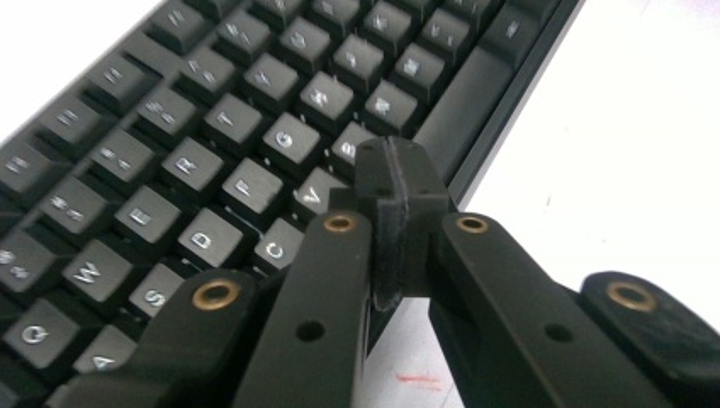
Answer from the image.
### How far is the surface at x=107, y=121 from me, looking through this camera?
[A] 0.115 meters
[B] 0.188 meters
[A]

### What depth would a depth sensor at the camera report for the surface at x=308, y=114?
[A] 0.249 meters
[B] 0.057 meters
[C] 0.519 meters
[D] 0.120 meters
[D]

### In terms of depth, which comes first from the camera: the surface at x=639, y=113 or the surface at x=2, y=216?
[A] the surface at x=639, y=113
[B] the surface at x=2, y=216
[B]

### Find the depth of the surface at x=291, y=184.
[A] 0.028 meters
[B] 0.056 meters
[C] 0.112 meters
[C]

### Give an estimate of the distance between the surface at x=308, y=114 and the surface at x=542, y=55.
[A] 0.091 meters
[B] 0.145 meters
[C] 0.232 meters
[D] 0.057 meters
[A]

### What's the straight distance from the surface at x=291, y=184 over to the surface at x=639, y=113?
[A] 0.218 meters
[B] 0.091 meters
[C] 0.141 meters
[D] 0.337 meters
[C]

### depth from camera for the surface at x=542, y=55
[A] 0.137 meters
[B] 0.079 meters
[A]

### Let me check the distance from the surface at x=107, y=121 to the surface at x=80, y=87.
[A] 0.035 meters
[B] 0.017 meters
[B]

